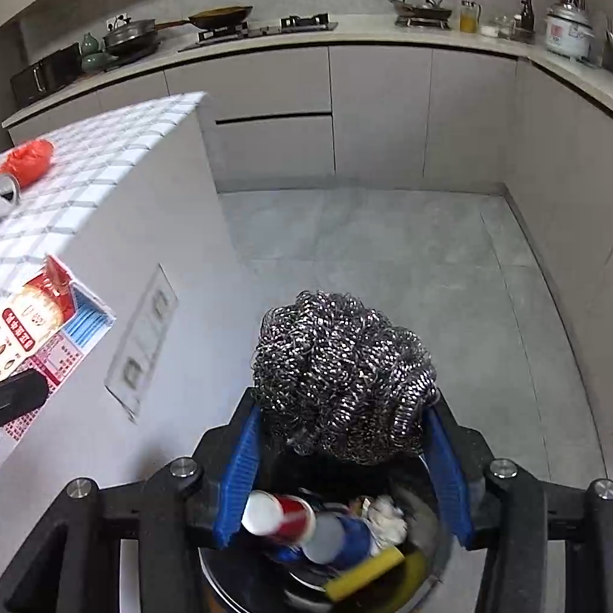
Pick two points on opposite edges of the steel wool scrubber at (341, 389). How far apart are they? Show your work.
True size ≈ 4.7 cm
Edges: (323, 454), (365, 307)
Size in pixels = sqrt((365 - 323)^2 + (454 - 307)^2) = 153 px
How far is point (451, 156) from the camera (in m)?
1.637
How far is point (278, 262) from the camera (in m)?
1.502
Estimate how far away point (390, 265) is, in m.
1.461
